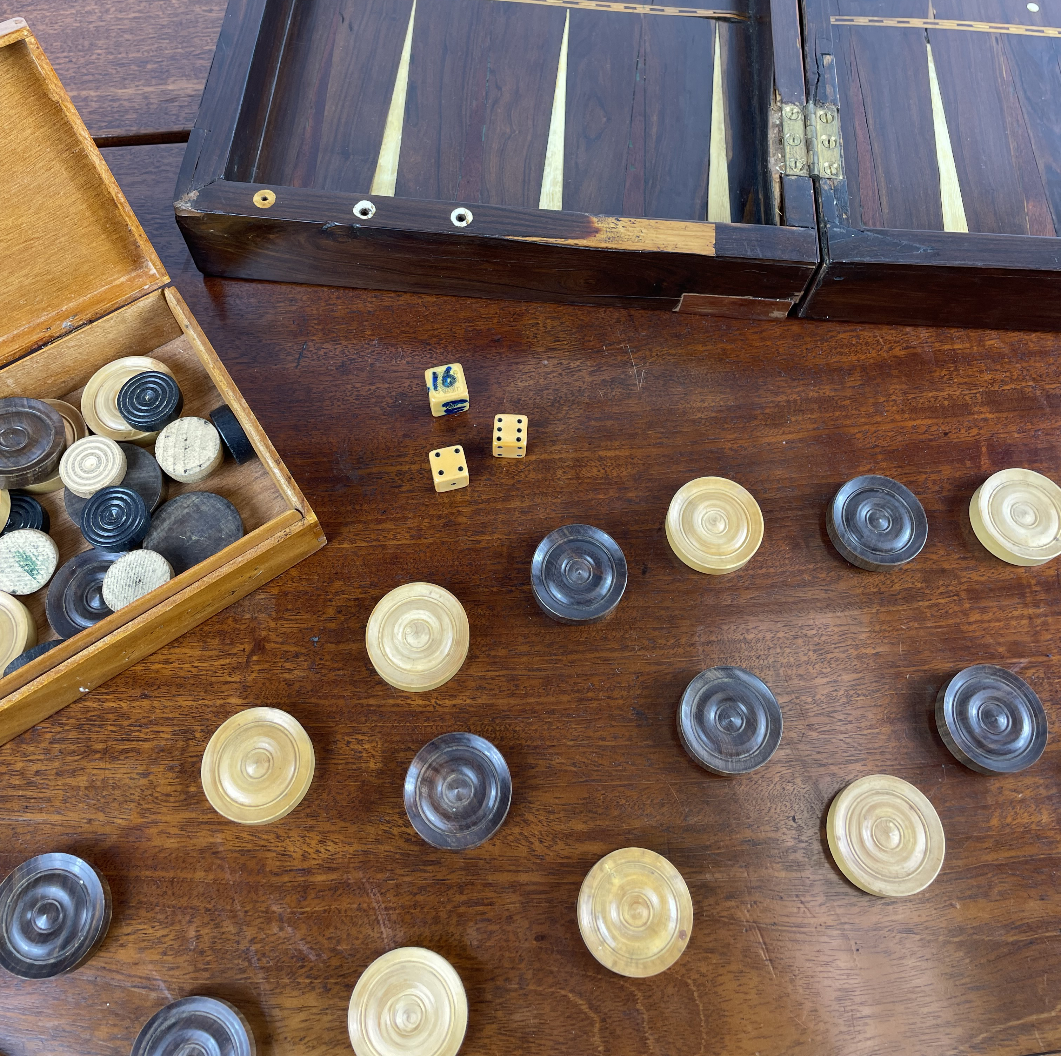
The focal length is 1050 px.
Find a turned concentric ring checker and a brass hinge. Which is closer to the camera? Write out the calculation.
Turned concentric ring checker: pixel (634, 912), depth ≈ 27.0 cm
Brass hinge: pixel (811, 140), depth ≈ 33.6 cm
Compare the depths: 27.0 < 33.6
Answer: turned concentric ring checker
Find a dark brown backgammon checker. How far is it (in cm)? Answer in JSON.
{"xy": [457, 791], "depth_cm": 28.0}
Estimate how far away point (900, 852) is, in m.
0.278
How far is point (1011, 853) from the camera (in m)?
0.283
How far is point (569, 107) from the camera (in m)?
0.364
